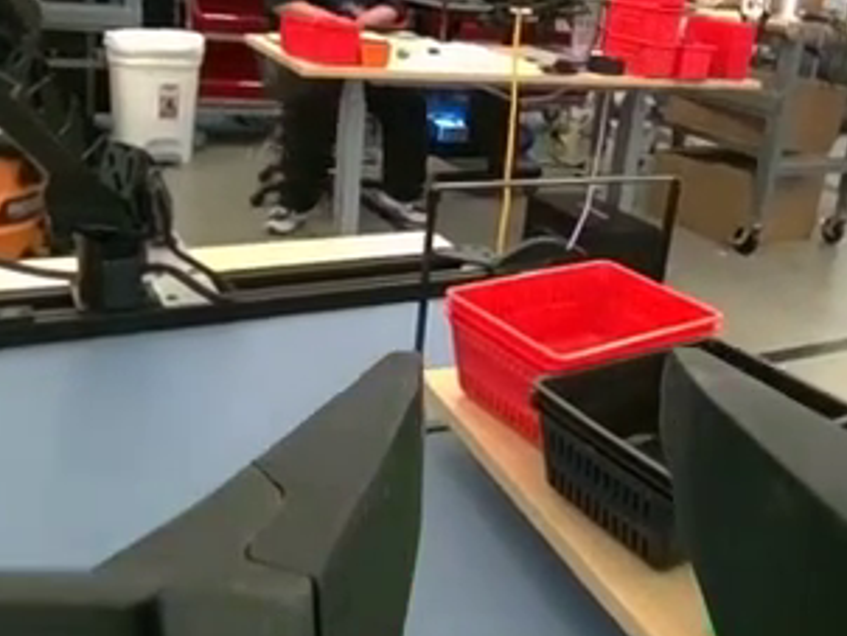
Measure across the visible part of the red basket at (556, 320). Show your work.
True size ≈ 16.2 cm
Edge pixels: (461, 371), (719, 319)
Apparent size = √((719 - 461)² + (371 - 319)²) = 263 px
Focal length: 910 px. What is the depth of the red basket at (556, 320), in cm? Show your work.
Distance from the camera = focal length × true size / apparent size = 910 × 16.2 / 263 = 56.1 cm
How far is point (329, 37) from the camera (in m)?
2.602
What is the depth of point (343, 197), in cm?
309.7
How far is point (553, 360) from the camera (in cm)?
49.9
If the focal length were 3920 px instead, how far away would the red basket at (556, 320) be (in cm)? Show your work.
Distance from the camera = focal length × true size / apparent size = 3920 × 16.2 / 263 = 241.5 cm
